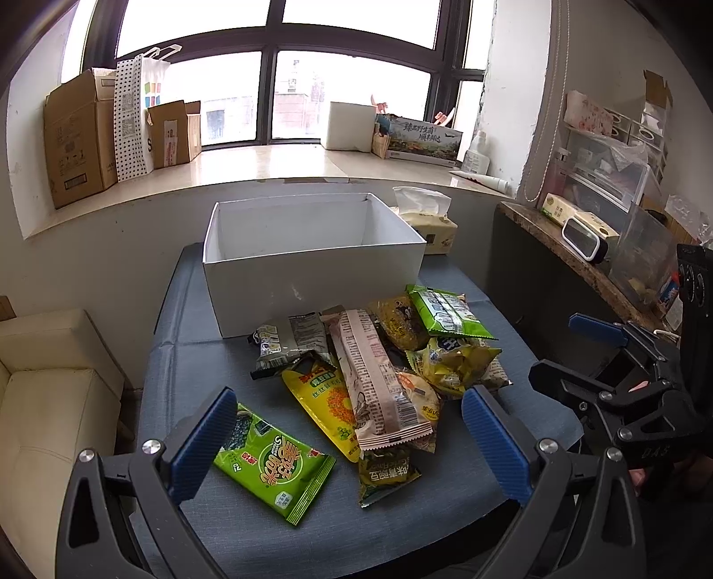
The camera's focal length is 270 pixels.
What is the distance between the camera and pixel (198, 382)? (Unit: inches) 11.2 inches
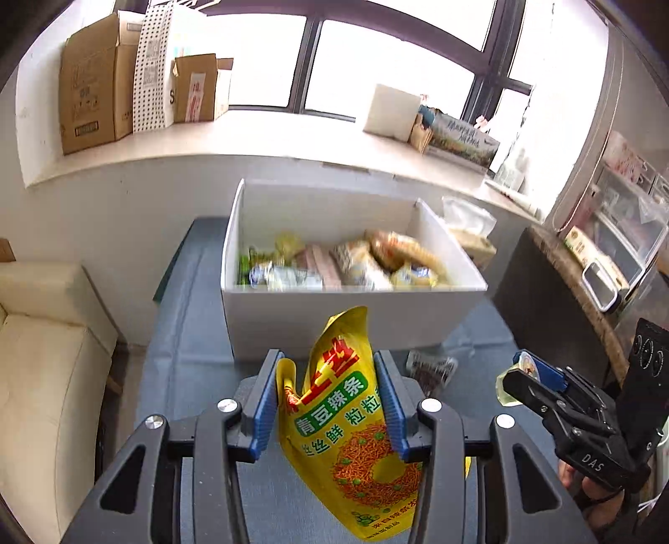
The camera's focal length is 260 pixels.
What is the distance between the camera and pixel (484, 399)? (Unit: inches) 11.5 inches
